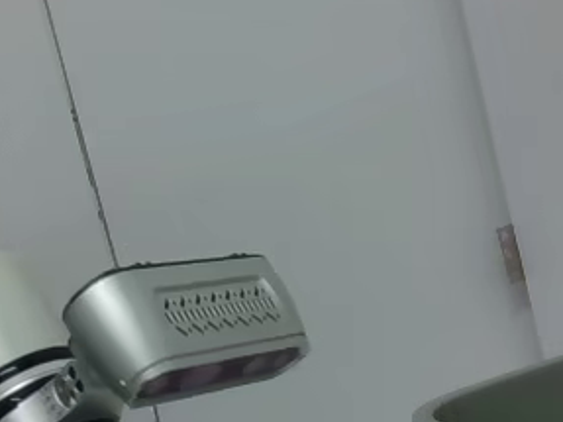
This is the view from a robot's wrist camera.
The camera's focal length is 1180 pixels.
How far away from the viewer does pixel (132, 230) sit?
882 mm

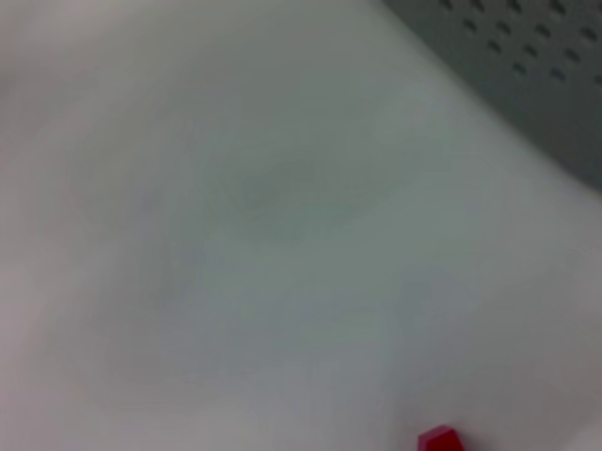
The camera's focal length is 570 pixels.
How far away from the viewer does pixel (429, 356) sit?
190 mm

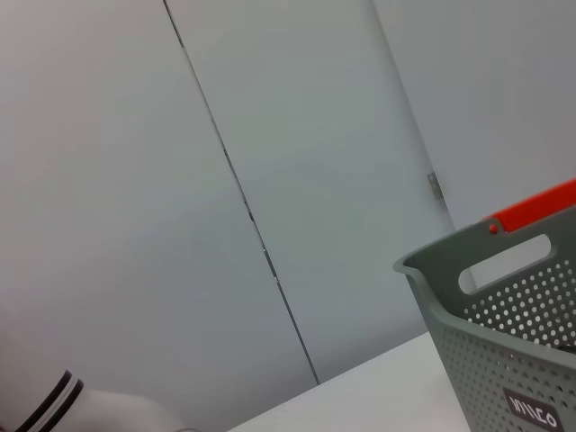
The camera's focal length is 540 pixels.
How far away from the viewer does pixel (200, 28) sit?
838 mm

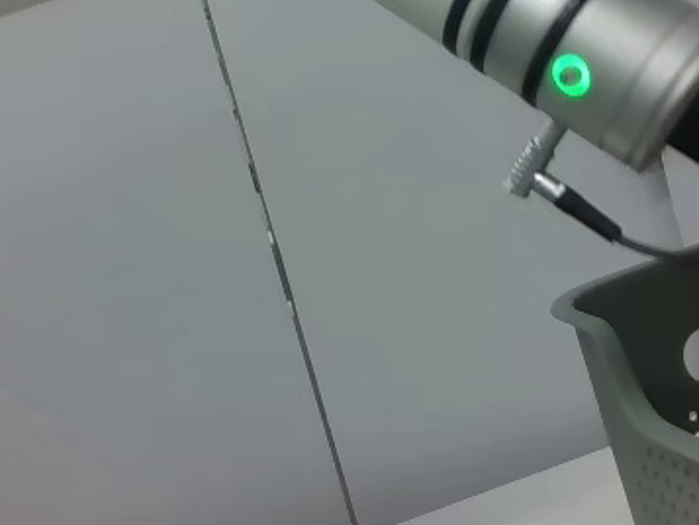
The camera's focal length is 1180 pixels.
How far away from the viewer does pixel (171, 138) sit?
869 mm

